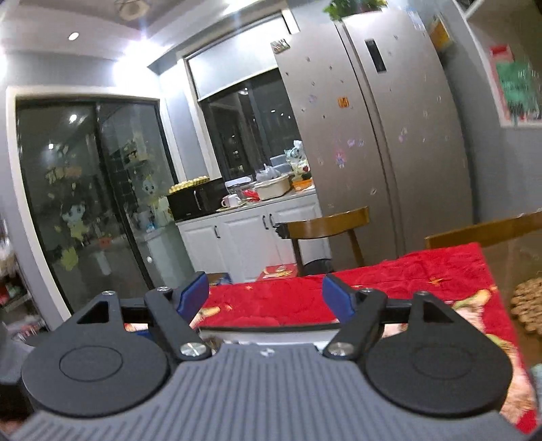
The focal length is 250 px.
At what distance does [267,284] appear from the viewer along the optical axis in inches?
25.44

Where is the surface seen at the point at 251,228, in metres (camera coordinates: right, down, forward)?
(-0.141, 0.100, 2.012)

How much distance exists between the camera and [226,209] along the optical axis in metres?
2.116

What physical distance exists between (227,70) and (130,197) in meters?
1.507

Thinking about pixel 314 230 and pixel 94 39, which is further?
pixel 94 39

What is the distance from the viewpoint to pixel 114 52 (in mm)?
1658

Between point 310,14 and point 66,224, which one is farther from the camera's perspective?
point 310,14

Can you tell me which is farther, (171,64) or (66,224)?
(171,64)

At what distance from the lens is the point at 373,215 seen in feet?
4.374

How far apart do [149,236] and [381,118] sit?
205.2 centimetres

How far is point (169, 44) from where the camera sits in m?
1.966

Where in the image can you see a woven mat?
[528,305]

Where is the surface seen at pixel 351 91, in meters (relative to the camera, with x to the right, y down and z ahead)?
(0.442, -0.666, 1.185)

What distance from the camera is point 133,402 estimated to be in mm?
34

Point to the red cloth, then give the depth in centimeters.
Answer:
[423, 275], 44.3 centimeters

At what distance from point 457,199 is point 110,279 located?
7.964 feet

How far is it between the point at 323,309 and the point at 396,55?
4.361 ft

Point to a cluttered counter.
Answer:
(268, 193)

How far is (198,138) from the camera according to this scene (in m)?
2.401

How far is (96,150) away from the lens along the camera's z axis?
1671 mm
